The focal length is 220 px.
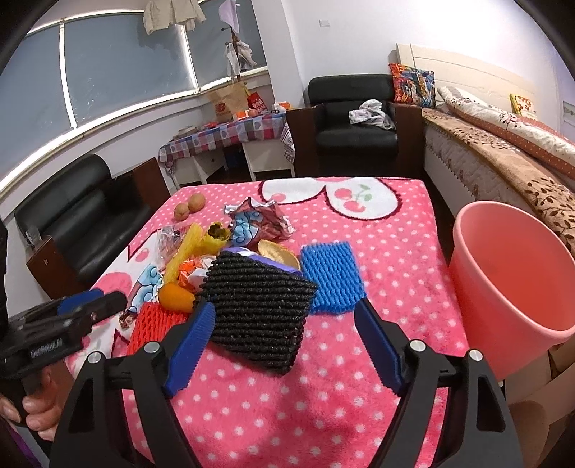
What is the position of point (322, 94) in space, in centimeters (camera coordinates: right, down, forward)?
(30.9, -127.1, 155.6)

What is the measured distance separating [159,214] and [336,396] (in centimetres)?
45.4

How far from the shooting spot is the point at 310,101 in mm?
1630

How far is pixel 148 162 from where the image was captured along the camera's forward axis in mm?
961

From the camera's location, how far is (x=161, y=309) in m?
0.208

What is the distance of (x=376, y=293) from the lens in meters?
0.194

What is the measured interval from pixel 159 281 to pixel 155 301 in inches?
1.51

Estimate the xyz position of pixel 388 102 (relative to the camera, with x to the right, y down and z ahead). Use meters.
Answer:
(0.801, -1.100, 1.332)

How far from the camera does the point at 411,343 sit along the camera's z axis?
68 millimetres

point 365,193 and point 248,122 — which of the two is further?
point 248,122

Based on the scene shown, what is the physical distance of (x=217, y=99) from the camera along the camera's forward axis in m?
1.589

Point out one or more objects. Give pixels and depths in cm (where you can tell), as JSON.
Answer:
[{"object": "checked side table", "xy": [223, 136], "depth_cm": 154.6}, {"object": "bed", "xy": [503, 143]}, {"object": "blue foam net", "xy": [332, 277]}, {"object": "pink bucket", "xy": [510, 273]}, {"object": "black foam net", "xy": [259, 306]}]

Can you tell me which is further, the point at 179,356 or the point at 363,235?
the point at 363,235

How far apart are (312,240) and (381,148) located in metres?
1.263

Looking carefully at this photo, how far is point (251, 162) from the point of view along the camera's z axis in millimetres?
1703

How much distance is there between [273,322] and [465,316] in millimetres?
183

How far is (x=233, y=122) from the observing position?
1.513 metres
